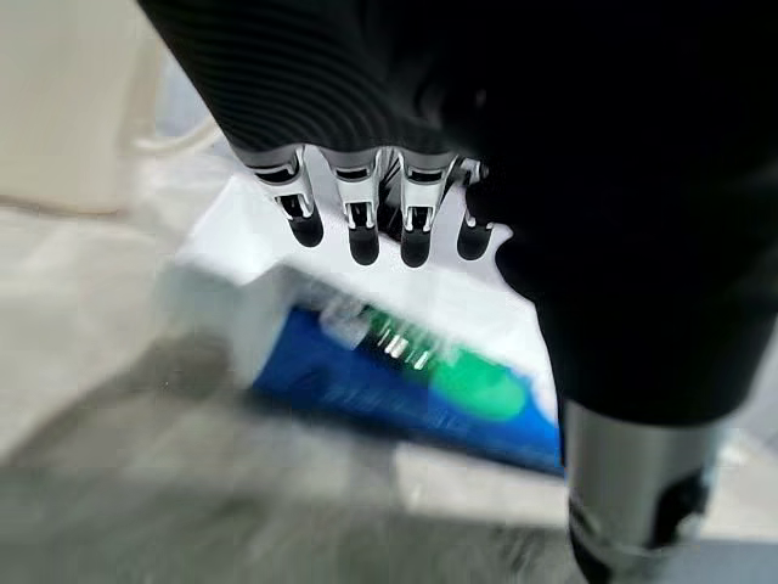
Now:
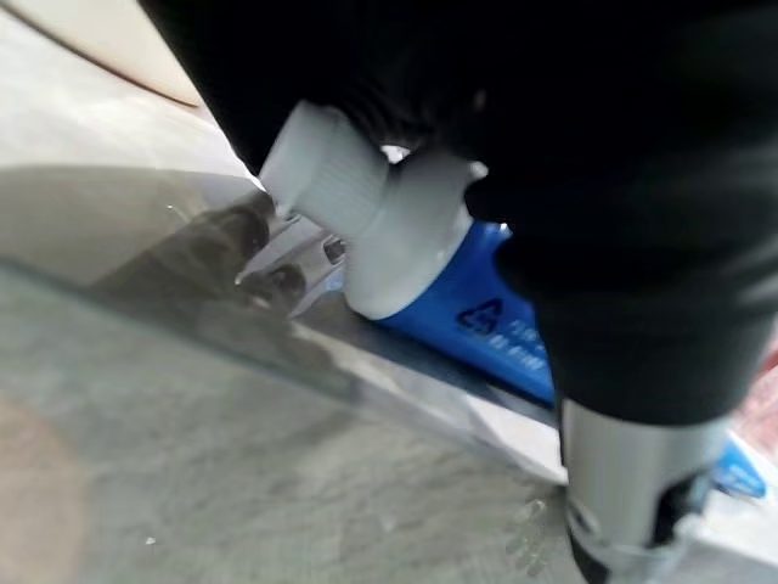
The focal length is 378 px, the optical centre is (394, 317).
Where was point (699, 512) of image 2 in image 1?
on the gripper
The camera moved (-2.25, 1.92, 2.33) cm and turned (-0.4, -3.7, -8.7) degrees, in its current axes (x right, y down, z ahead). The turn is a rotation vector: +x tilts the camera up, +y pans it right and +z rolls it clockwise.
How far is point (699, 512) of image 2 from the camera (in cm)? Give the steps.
Same point in image 1: it moves with the camera, so can't triangulate
Estimated depth ≈ 10.4 cm
